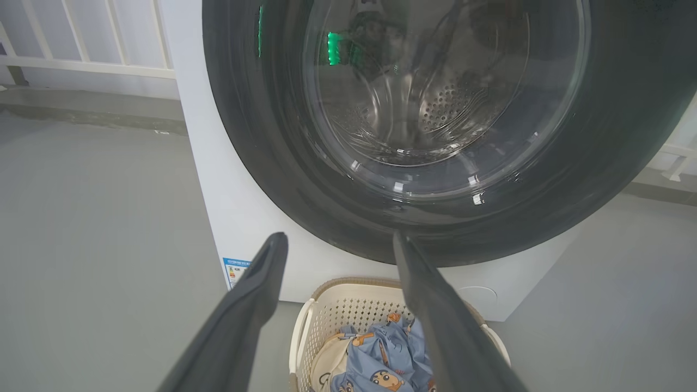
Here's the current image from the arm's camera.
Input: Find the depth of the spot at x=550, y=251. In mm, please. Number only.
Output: 431
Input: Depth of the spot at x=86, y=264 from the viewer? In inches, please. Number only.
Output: 23.3
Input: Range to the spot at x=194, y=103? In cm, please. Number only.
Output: 31.9
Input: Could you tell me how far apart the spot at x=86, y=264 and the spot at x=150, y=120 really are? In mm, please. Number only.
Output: 678
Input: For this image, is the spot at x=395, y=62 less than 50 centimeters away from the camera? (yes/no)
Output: yes
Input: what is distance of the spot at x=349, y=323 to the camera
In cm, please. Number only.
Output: 51.1
